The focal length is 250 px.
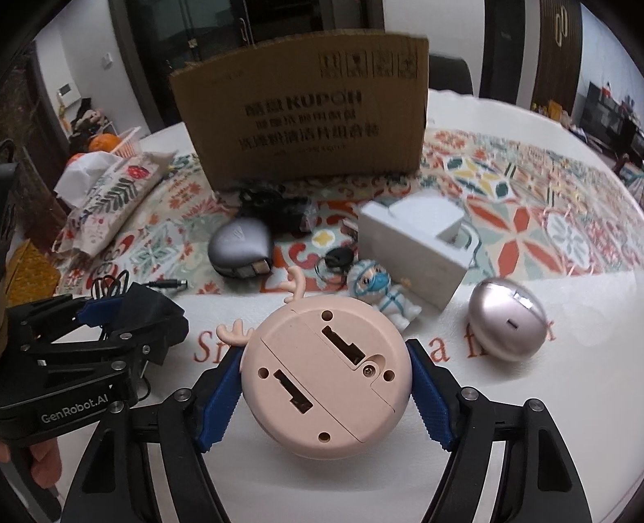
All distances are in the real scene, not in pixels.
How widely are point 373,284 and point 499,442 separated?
13.2 cm

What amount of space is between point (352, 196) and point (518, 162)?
273 millimetres

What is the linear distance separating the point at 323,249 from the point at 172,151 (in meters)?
0.326

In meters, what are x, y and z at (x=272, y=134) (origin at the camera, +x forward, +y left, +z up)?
(0.205, 0.045, 0.116)

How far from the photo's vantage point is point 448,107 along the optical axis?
0.406 meters

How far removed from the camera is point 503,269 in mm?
165

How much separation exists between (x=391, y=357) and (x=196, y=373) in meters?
0.133

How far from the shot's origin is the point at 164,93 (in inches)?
46.10

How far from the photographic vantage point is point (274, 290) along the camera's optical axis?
179 mm

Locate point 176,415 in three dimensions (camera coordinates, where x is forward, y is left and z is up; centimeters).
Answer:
(5.9, 4.7, -4.8)

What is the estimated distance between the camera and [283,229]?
0.684ft

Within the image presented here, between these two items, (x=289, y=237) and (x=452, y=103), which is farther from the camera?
(x=452, y=103)

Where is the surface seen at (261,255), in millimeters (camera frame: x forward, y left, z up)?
(172, 42, 5)

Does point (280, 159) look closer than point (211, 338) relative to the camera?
No

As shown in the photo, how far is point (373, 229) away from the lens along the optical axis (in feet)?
0.501

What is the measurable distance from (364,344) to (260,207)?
0.148 m

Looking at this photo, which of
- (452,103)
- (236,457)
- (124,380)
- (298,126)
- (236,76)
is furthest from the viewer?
(452,103)

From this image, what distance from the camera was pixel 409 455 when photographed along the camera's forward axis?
102 millimetres

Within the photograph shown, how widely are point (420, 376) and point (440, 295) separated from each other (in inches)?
2.88

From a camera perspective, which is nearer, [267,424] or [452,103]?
[267,424]

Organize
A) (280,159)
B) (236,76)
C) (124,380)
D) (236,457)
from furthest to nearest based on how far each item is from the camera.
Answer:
(280,159) → (236,76) → (236,457) → (124,380)

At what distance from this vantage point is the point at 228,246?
0.579 ft

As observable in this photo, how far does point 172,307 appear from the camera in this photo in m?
0.133
